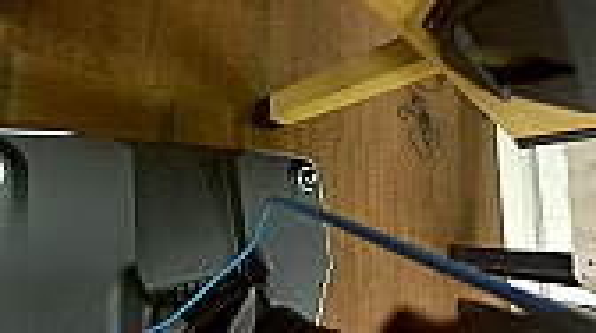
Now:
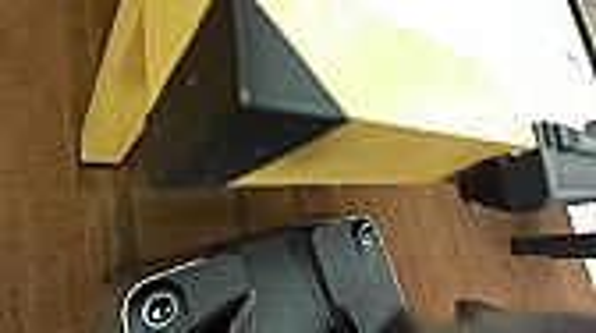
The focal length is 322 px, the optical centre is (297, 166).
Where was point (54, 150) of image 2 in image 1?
out of view
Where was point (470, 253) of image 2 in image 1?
hidden
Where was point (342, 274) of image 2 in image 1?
[264, 212]
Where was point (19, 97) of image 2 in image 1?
out of view
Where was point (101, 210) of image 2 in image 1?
out of view
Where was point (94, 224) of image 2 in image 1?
out of view
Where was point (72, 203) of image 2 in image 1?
out of view
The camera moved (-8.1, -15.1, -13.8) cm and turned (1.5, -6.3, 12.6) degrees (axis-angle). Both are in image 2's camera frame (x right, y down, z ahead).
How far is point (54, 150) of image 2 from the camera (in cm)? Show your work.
Match in image 1: out of view, so can't triangulate
Depth ≈ 75.4 cm
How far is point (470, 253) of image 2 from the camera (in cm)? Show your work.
Match in image 1: hidden, so can't triangulate
Depth ≈ 169.3 cm
